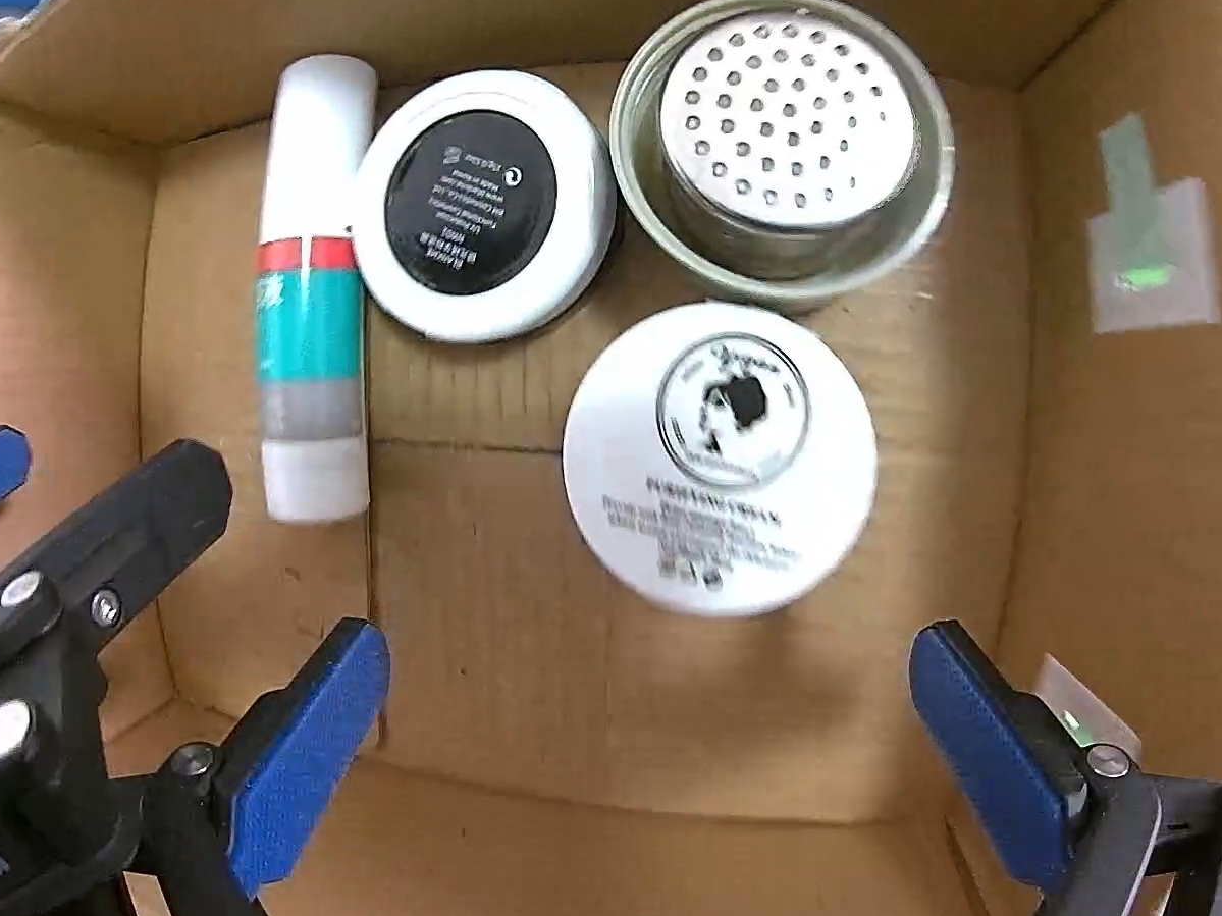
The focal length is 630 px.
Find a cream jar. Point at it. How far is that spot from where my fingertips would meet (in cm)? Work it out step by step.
Where the fingertips would meet: pixel (649, 616), depth ≈ 12.9 cm
Cream jar: pixel (723, 458), depth ≈ 13.3 cm
Forward = object depth - fingertip depth = 13.3 - 12.9 = 0.4 cm
Right of the fingertips ≈ 1.6 cm
Down from the fingertips ≈ -3.3 cm
Total distance = sqrt(forward^2 + right^2 + down^2) = sqrt(0.4^2 + 1.6^2 + (-3.3)^2) = 3.7 cm
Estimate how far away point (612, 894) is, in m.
0.150
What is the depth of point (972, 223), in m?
0.151
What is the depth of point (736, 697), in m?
0.180
